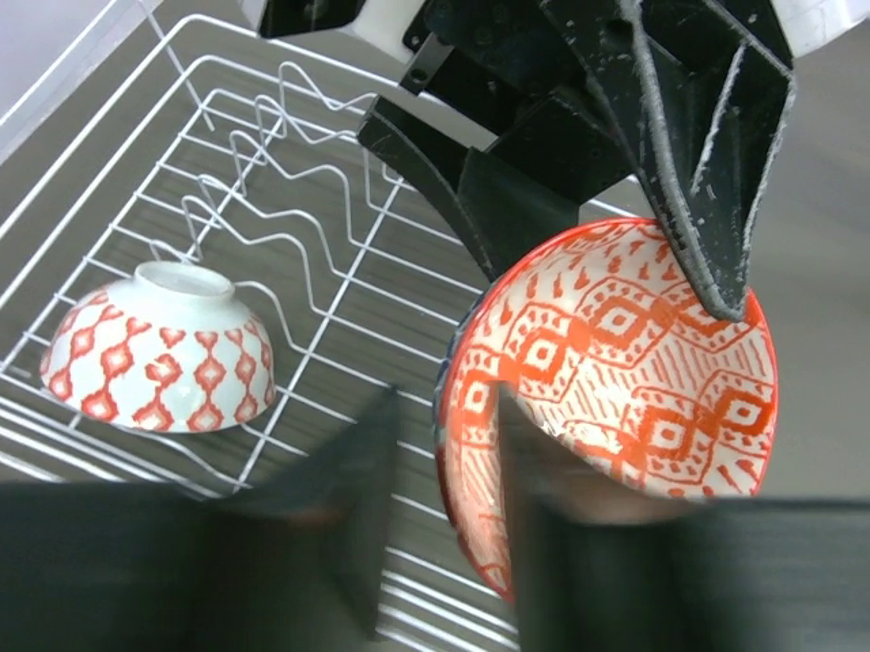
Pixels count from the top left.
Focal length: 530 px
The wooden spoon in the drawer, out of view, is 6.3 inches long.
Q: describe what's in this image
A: A black robotic gripper holds a red-and-white patterned bowl near a white wire dish rack with another bowl upside down in it.
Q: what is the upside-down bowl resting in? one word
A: Rack
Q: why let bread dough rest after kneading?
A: Resting relaxes the gluten and gives the yeast time to make the dough rise.
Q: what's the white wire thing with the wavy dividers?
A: A dish rack
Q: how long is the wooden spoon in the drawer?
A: 6.3 inches
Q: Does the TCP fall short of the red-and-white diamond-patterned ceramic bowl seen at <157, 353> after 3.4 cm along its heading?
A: yes
